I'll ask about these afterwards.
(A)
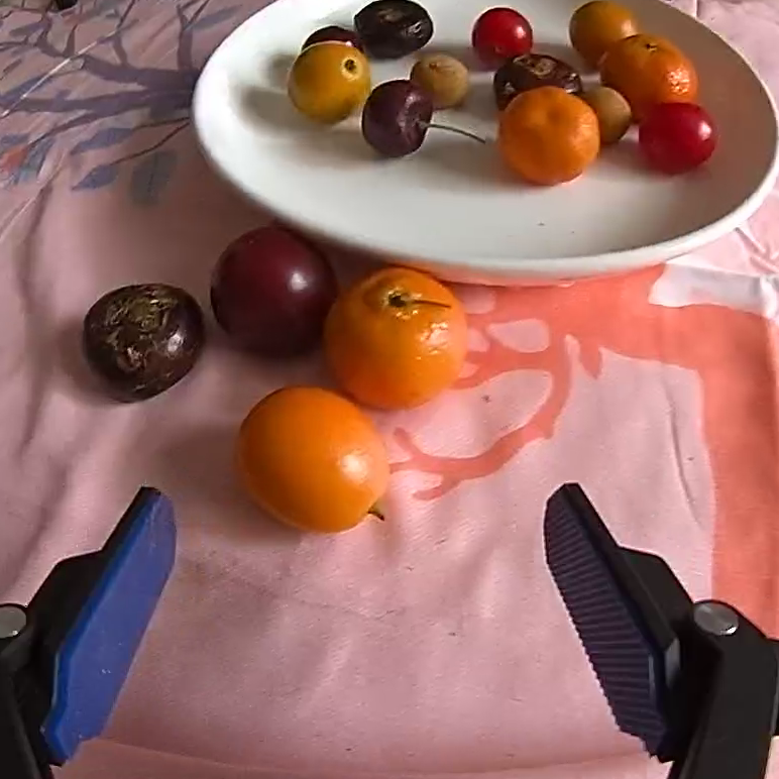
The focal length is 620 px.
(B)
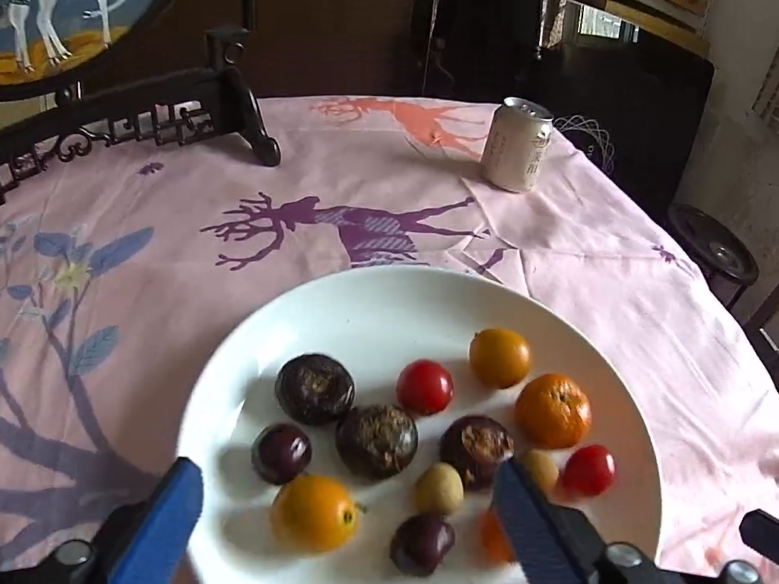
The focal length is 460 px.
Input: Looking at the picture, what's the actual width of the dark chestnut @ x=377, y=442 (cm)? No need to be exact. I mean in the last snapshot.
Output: My estimate is 4 cm.
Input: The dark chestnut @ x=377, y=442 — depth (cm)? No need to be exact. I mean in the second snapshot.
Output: Close to 21 cm.
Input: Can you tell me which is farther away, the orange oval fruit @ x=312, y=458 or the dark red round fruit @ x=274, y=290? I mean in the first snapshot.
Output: That would be the dark red round fruit.
